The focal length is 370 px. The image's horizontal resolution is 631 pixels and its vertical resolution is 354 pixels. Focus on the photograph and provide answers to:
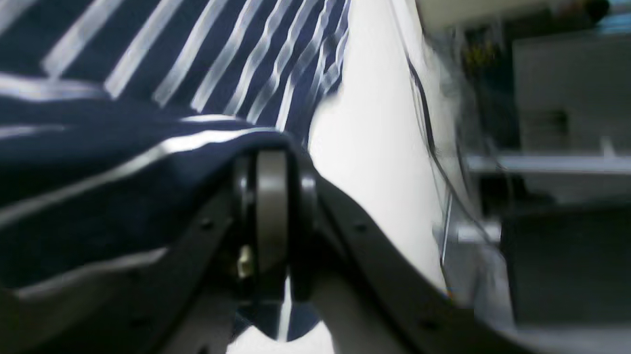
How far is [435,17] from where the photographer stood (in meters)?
0.823

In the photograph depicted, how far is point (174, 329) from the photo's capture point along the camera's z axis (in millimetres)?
54

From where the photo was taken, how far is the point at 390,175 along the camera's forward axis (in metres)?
0.607

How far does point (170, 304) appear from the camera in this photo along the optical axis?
58mm

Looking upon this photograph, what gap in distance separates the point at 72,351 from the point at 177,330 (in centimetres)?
1.4

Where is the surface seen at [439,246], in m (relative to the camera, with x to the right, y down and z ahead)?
(0.285, 0.163, 0.898)

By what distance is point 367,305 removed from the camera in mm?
68

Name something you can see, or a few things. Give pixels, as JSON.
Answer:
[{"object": "shelf", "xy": [590, 239]}, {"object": "T-shirt", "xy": [49, 144]}]

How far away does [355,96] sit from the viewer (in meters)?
0.484

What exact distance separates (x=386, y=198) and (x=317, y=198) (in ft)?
1.686

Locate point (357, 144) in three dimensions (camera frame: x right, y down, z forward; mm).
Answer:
(53, -43, 493)

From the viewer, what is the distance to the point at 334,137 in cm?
43.4

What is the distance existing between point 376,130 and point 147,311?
51.6 centimetres

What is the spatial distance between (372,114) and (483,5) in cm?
43.4

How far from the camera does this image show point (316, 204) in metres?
0.094
